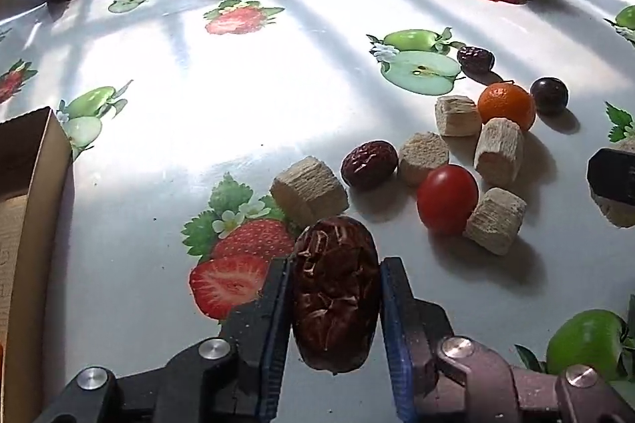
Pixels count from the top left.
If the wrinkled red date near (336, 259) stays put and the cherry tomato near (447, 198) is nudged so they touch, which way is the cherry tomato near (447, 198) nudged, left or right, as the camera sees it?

left

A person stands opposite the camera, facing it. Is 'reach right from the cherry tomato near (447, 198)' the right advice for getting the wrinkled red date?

yes

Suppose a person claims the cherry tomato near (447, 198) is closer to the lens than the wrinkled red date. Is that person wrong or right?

wrong

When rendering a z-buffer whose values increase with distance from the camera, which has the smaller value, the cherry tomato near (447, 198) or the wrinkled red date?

the wrinkled red date

